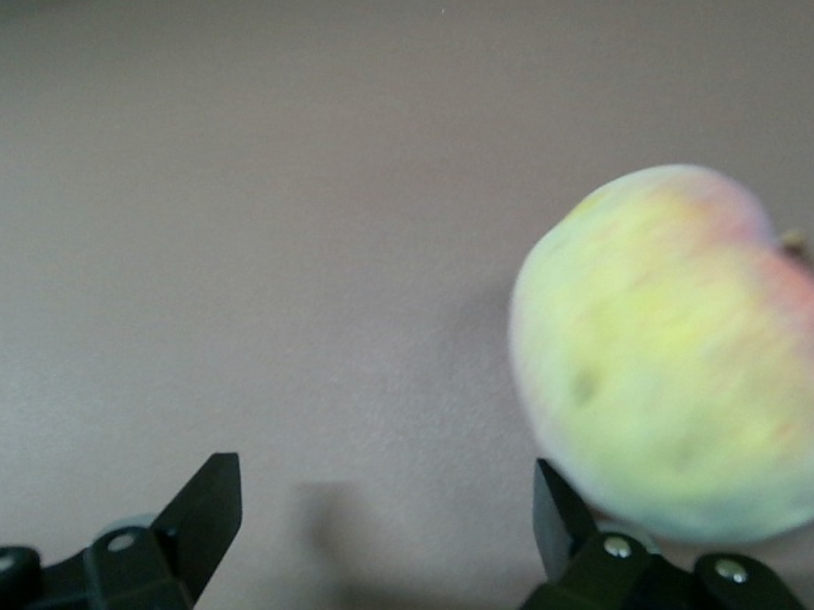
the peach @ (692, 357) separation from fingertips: 93 millimeters
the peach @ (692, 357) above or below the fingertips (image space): above
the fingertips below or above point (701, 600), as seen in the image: above
